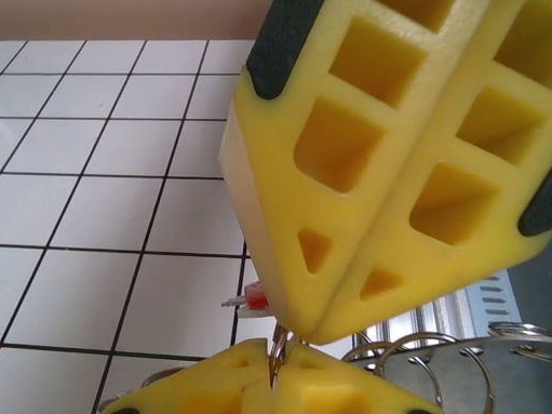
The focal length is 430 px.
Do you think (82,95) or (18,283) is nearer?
(18,283)

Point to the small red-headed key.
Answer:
(257, 295)

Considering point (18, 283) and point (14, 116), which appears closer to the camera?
point (18, 283)

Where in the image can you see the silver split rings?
(419,339)

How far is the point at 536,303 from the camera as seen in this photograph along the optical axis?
370 millimetres

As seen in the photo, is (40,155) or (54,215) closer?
(54,215)

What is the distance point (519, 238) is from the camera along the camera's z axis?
63mm

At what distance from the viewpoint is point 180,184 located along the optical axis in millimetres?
467

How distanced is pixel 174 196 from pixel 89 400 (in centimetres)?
21.2

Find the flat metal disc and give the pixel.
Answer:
(535, 378)

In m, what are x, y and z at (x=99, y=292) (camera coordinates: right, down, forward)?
(-0.162, 0.078, 0.385)

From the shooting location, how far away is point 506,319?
36.0 cm

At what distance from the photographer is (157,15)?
0.70m

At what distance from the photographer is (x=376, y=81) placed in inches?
2.52

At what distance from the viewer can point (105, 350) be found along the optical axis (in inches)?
13.81

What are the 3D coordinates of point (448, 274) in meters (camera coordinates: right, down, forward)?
(0.025, 0.010, 0.063)

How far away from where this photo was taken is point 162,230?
428 mm

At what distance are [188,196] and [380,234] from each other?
41.0cm

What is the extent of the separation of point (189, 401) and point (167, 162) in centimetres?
44.1

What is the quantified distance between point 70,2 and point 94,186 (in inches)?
16.04
